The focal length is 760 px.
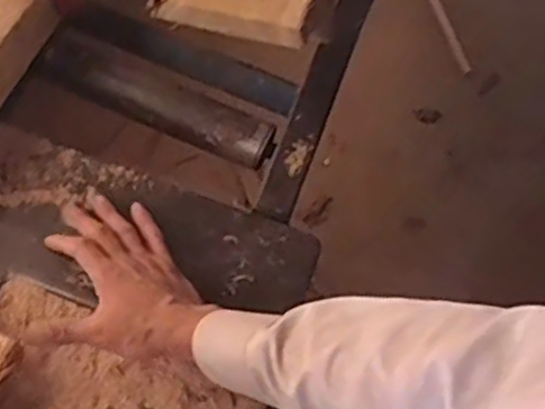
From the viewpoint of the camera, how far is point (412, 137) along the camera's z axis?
2.08 metres

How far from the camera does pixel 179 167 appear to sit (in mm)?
1325

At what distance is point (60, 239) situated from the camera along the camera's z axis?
0.71 metres

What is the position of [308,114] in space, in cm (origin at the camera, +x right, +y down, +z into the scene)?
(3.7, -10.2, 88.0)

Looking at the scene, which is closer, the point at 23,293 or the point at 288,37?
the point at 23,293

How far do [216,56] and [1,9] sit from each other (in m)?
0.30

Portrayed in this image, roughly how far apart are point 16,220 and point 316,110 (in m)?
0.36

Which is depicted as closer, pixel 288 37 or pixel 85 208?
pixel 85 208

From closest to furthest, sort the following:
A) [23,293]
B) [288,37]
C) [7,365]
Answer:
[7,365] → [23,293] → [288,37]

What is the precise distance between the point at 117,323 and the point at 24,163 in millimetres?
237

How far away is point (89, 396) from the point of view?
674 mm

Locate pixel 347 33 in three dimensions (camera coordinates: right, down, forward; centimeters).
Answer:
(8.6, -20.5, 94.0)

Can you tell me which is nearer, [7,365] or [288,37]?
[7,365]

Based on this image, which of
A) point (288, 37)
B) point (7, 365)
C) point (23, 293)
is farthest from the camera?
point (288, 37)

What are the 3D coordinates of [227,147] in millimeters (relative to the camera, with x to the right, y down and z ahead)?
(-51, -63, 842)

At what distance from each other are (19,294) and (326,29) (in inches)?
18.29

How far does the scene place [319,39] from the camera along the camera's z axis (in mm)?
910

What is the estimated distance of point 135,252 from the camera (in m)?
0.71

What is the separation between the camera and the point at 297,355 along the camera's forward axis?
56.2 centimetres

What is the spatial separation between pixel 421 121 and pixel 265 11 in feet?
4.38

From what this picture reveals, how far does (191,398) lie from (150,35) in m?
0.49

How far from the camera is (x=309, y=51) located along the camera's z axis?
3.022 ft

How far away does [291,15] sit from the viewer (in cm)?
84.5
